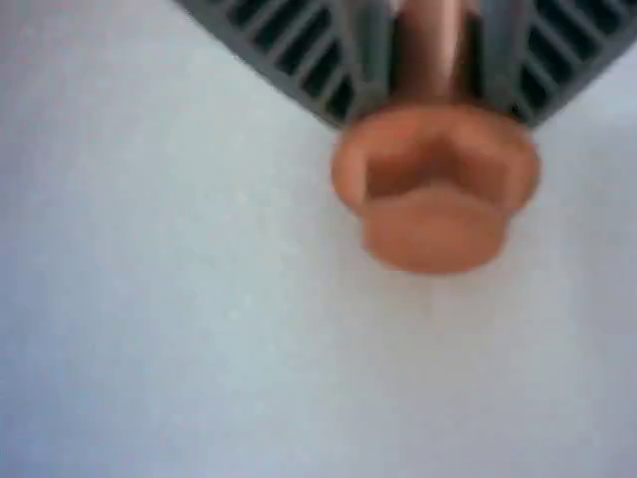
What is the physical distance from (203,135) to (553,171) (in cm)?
8.2

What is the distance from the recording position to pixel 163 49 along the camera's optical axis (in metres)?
0.09

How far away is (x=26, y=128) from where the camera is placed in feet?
0.33

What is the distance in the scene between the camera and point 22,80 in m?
0.10

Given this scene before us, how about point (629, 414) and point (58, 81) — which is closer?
point (58, 81)

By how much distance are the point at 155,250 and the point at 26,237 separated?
1.29 inches

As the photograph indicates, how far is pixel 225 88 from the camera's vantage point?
9.8cm

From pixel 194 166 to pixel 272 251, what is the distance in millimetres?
29

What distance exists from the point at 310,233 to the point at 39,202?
2.63 inches

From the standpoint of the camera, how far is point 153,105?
9.9cm

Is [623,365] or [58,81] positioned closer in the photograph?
[58,81]

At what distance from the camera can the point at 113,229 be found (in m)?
0.12

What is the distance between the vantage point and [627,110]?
99mm

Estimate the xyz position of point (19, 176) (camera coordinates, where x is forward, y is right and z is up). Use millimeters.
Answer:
(107, -71, 15)

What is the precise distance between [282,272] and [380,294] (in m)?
0.03

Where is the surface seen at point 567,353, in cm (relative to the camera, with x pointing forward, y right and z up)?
(13.5, 7.5, -3.4)

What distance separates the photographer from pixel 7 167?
10.6 cm

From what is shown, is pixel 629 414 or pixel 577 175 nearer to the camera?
pixel 577 175

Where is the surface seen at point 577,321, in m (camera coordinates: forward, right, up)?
(0.129, 0.074, -0.023)

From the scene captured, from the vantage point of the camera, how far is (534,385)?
14.3 cm

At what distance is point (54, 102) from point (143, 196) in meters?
0.03
